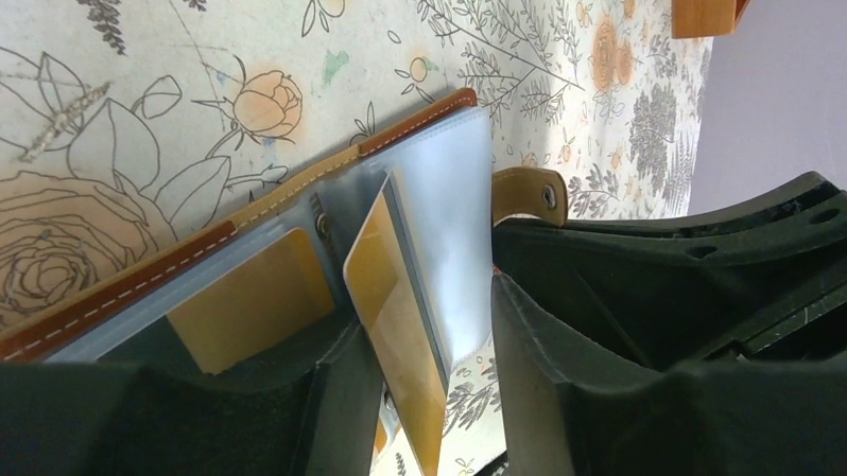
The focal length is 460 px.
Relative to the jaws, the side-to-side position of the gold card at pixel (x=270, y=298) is 1.6 inches left.
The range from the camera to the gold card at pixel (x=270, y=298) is 4.3 inches.
